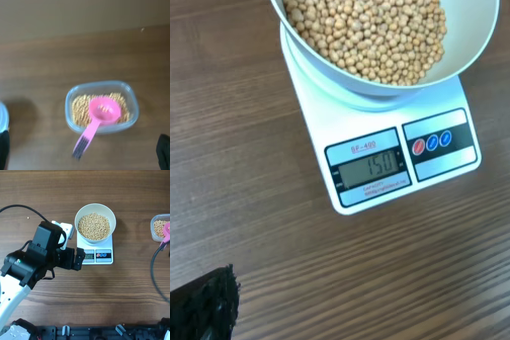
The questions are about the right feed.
In this photo, of pixel (223, 298) and the scale at pixel (307, 81), the one closer to the camera is pixel (223, 298).
In camera coordinates, the bowl at pixel (472, 50) has a depth of 230 millimeters.
Measured from the camera, pixel (312, 179) is 302 millimeters away.
The depth of pixel (452, 265) is 306 millimeters.
Looking through the camera, pixel (311, 163) is about 303 millimeters away.
Measured from the camera, pixel (328, 90) is 274 millimeters away.
The 3D distance between the scale at pixel (307, 81) and pixel (452, 265) comes to 217 millimeters.
Pixel (455, 223) sits 311 millimeters from the camera.
